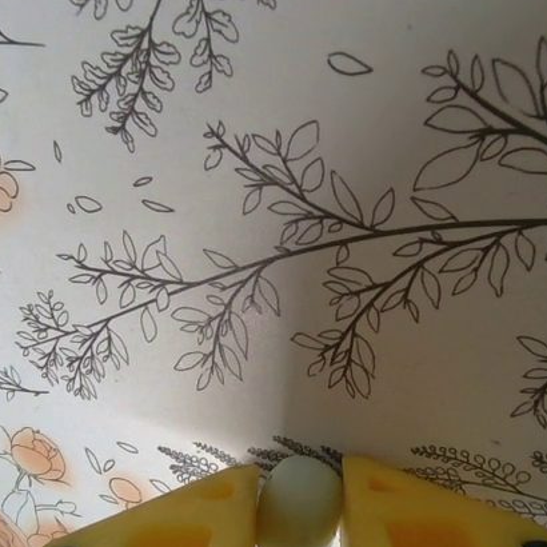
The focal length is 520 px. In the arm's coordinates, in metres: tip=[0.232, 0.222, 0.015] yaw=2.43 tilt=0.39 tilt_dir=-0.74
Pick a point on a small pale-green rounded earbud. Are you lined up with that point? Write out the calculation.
Small pale-green rounded earbud: at (299, 518)
Where the gripper would land: (298, 486)
Gap right in the image ≈ 0.002 m
Gap up in the image ≈ -0.001 m
Image right, in the arm's axes = (cos(yaw), sin(yaw)) = (cos(2.43), sin(2.43)) = (-0.757, 0.653)
Image up, in the arm's axes = (-sin(yaw), cos(yaw)) = (-0.653, -0.757)
Move = gap right · image right + gap up · image up = 0.002 · (-0.757, 0.653) + (-0.001) · (-0.653, -0.757) = (-0.001, 0.002) m
Target = tip + move = (0.232, 0.222) + (-0.001, 0.002) = (0.231, 0.224) m
Length of the move = √((-0.001)² + 0.002²) = 0.002 m
Lined up (within 0.02 m)? 0.002 < 0.02, so yes
